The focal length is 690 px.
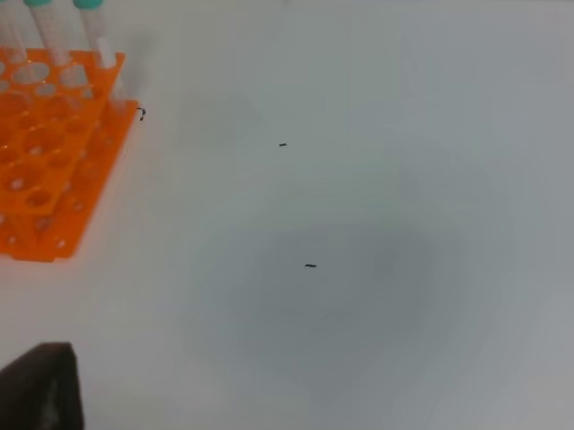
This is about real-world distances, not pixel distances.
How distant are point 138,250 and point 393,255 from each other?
6.87 inches

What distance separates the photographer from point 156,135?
0.56 meters

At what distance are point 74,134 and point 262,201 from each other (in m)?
0.14

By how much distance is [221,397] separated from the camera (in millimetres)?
408

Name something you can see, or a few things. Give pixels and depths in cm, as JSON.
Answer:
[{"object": "rack", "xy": [14, 166], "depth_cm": 45.6}]

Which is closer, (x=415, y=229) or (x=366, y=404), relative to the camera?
(x=366, y=404)

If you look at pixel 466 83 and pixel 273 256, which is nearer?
pixel 273 256

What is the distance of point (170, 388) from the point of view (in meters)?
0.41

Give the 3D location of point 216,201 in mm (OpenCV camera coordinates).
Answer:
(-51, -10, 508)

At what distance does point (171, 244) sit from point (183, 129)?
4.62 inches

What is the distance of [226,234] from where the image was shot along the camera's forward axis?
487 millimetres

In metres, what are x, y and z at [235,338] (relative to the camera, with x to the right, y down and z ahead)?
(-0.032, 0.077, 0.433)

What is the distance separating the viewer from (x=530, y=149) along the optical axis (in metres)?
0.54

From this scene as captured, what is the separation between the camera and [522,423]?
393 millimetres

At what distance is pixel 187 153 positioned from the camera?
541mm

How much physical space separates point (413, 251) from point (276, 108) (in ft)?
0.59

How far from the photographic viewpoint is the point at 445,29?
0.65 m

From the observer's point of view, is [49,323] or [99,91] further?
[99,91]
